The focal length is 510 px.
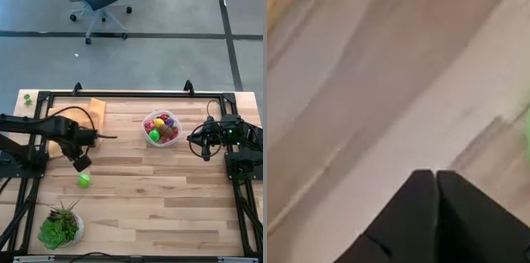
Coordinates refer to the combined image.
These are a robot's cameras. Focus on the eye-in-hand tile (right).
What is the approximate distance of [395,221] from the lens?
8.0 cm

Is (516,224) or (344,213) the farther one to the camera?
(344,213)

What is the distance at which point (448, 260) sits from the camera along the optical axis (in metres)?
0.09

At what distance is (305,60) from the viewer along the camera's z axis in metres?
0.22

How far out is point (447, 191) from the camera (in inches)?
3.72

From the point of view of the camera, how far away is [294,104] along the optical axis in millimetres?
224

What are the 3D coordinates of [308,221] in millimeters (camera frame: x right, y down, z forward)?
(-43, 43, 249)

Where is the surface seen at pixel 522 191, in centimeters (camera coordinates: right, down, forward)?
(6.0, 2.9, 24.6)

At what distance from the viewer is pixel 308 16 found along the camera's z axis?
205 millimetres

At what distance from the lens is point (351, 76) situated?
220 millimetres

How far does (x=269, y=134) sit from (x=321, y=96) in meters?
0.03

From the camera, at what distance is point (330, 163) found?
0.776 ft

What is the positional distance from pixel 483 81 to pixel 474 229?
0.15 meters

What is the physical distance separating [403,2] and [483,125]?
0.07 m

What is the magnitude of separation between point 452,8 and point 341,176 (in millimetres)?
92

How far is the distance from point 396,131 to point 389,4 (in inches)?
2.26

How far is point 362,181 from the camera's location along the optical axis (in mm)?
241

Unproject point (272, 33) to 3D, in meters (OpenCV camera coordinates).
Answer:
(-0.051, -0.040, 0.207)

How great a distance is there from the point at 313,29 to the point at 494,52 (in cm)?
7.7

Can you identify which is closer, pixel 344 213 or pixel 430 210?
pixel 430 210
